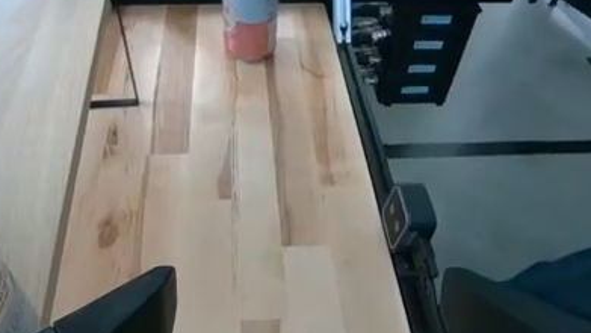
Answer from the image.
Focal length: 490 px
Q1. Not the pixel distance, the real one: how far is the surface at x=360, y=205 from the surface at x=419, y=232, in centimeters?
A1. 8.5 centimeters.

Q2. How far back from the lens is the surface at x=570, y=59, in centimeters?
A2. 224.5 centimeters.

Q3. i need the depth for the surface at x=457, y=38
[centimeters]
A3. 78.7 centimeters.

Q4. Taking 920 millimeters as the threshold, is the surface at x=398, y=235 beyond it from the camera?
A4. No.

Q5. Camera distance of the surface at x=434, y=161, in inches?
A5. 68.3 inches.

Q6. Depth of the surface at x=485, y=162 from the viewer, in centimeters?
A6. 174.6 centimeters.

